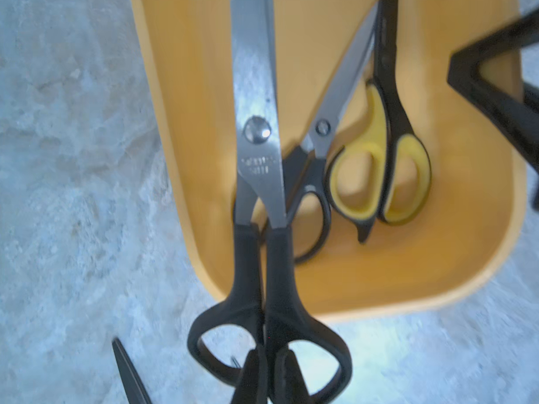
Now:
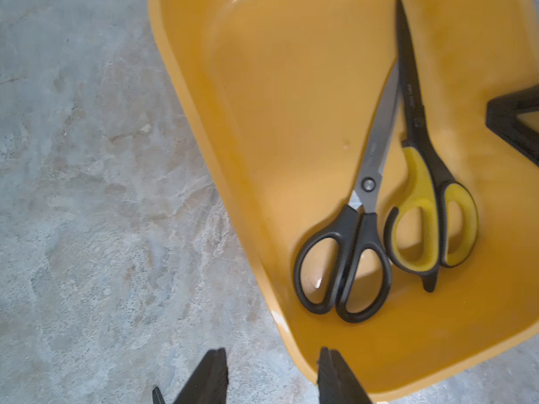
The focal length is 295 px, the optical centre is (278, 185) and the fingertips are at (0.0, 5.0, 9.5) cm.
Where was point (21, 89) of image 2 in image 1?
out of view
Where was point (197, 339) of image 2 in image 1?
[152, 288]
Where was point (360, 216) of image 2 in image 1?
[310, 160]
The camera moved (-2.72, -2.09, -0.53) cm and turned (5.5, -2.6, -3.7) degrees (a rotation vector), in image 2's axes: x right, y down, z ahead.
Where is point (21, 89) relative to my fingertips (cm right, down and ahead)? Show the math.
Match in image 1: out of view, so can't triangulate
Estimated depth ~ 22.7 cm
Right of the camera ~ -19.8 cm
Down from the camera ~ -7.0 cm
From the fingertips = (right, down, depth) - fingertips = (-19.8, -7.0, 22.7) - (0.0, 5.0, 9.5) = (-19.8, -12.0, 13.2) cm
Is that point where the fingertips would close? no
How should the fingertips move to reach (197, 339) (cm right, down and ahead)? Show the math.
Match in image 1: (152, 288)
Lens distortion: small
Without the rotation = (152, 288) rotated by (-5.5, 2.6, 3.7) degrees = (156, 310)
Disparity in x = 156 - 197 = -41 px
Pixels from centre = 156 - 278 = -122 px
Depth = (focal length * move right - pixels from centre * move ahead) / disparity = (295 * (-2.72) - (-122) * (-0.53)) / (-41) = (-802.4 - 64.66) / (-41) = -867.06 / (-41) = 21.1 cm
Right of the camera ~ -5.8 cm
Down from the camera ~ 10.2 cm
From the fingertips = (right, down, depth) - fingertips = (-5.8, 10.2, 21.1) - (0.0, 5.0, 9.5) = (-5.8, 5.2, 11.6) cm
Is that point where the fingertips would close? no
